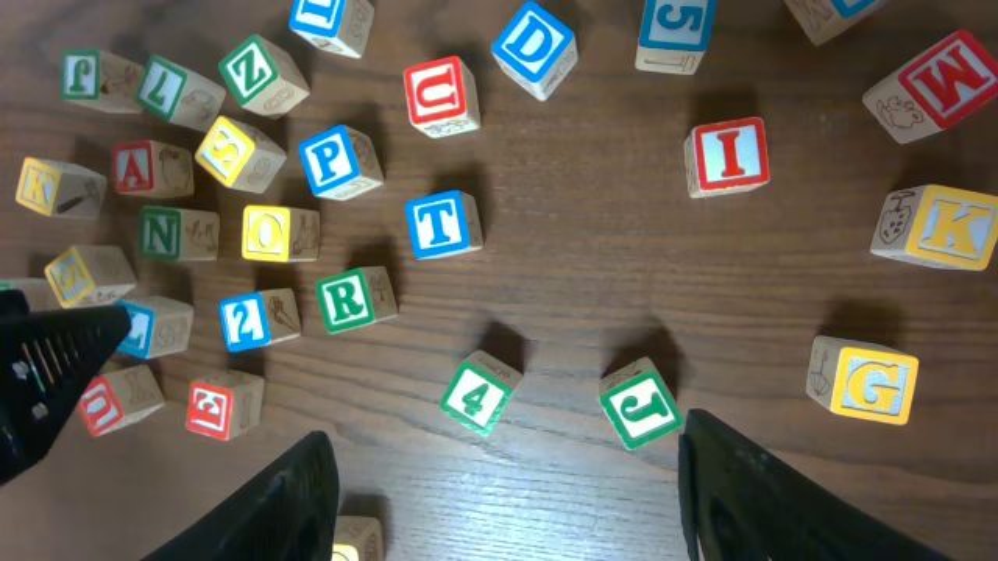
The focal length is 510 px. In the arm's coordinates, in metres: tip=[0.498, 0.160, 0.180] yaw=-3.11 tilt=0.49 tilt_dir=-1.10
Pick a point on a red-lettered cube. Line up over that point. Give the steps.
Red-lettered cube: pixel (725, 148)
Where the gripper would land: (570, 345)
Offset right in the picture ≈ 0.072 m
Offset up in the picture ≈ 0.095 m
Picture right, in the arm's axes = (cos(yaw), sin(yaw)) = (cos(-3.11), sin(-3.11)) = (-1.000, -0.032)
Picture up, in the arm's axes = (-sin(yaw), cos(yaw)) = (0.032, -1.000)
Move = offset right × picture right + offset up × picture up = 0.072 × (-1.000, -0.032) + 0.095 × (0.032, -1.000) = (-0.069, -0.097) m
Target = tip + move = (0.498, 0.160) + (-0.069, -0.097) = (0.429, 0.063) m
Distance to move = √((-0.069)² + (-0.097)²) = 0.119 m
Lined up to begin with (within 0.02 m)? 0.119 ≥ 0.02, so no
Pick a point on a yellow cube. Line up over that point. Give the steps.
Yellow cube: pixel (278, 226)
Where the gripper would land: (570, 345)
Offset right in the picture ≈ -0.156 m
Offset up in the picture ≈ 0.064 m
Picture right, in the arm's axes = (cos(yaw), sin(yaw)) = (cos(-3.11), sin(-3.11)) = (-1.000, -0.032)
Picture up, in the arm's axes = (-sin(yaw), cos(yaw)) = (0.032, -1.000)
Move = offset right × picture right + offset up × picture up = -0.156 × (-1.000, -0.032) + 0.064 × (0.032, -1.000) = (0.158, -0.059) m
Target = tip + move = (0.498, 0.160) + (0.158, -0.059) = (0.656, 0.101) m
Distance to move = √(0.158² + (-0.059)²) = 0.169 m
Lined up to begin with (within 0.02 m)? 0.169 ≥ 0.02, so no
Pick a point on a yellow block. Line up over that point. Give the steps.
Yellow block: pixel (955, 231)
Where the gripper would land: (570, 345)
Offset right in the picture ≈ 0.160 m
Offset up in the picture ≈ 0.057 m
Picture right, in the arm's axes = (cos(yaw), sin(yaw)) = (cos(-3.11), sin(-3.11)) = (-1.000, -0.032)
Picture up, in the arm's axes = (-sin(yaw), cos(yaw)) = (0.032, -1.000)
Move = offset right × picture right + offset up × picture up = 0.160 × (-1.000, -0.032) + 0.057 × (0.032, -1.000) = (-0.158, -0.062) m
Target = tip + move = (0.498, 0.160) + (-0.158, -0.062) = (0.340, 0.098) m
Distance to move = √((-0.158)² + (-0.062)²) = 0.170 m
Lined up to begin with (within 0.02 m)? 0.170 ≥ 0.02, so no
